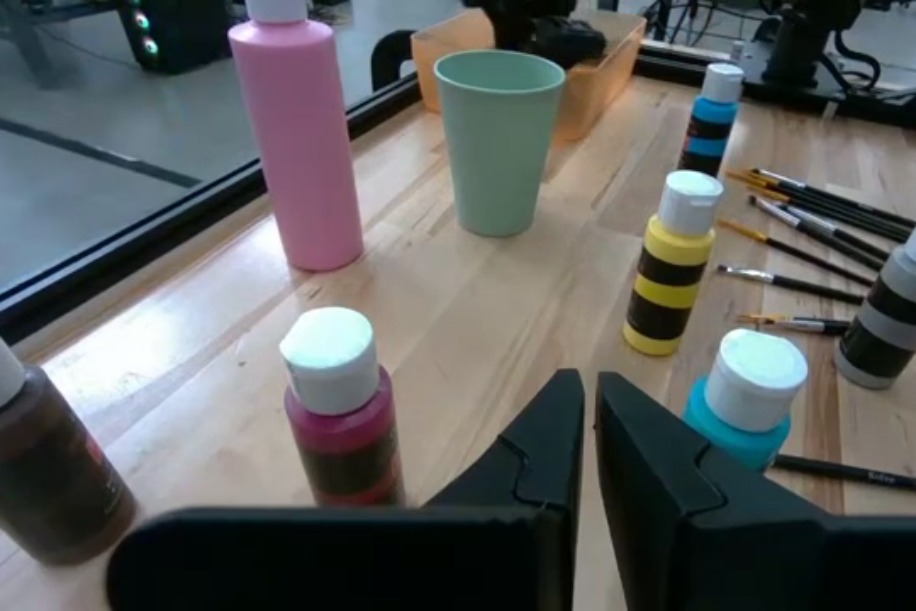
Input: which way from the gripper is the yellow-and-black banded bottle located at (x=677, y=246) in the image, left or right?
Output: right
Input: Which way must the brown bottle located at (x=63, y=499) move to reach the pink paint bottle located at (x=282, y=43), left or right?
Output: right
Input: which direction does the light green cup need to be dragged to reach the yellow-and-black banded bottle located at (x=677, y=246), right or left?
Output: right
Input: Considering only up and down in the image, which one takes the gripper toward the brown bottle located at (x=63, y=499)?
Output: down
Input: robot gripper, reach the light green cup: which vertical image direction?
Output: up
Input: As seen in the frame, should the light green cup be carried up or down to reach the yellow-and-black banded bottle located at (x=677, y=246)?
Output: down
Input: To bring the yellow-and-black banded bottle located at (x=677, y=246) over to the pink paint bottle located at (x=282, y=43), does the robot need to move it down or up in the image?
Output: up
